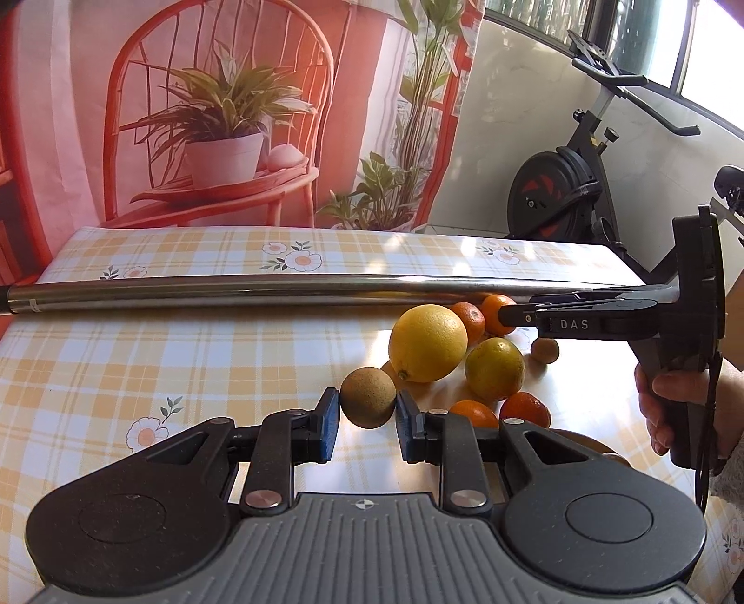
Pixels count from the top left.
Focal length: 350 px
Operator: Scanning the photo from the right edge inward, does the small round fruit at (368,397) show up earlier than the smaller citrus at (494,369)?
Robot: No.
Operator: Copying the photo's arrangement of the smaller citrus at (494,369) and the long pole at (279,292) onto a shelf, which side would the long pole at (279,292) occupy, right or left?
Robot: Left.
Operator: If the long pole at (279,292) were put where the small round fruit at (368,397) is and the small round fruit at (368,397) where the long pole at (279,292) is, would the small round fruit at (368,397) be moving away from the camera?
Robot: Yes.
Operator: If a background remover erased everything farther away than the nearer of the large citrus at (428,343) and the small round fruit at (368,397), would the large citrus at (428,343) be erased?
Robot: Yes.
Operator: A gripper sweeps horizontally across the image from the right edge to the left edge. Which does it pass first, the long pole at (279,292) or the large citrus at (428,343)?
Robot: The large citrus.
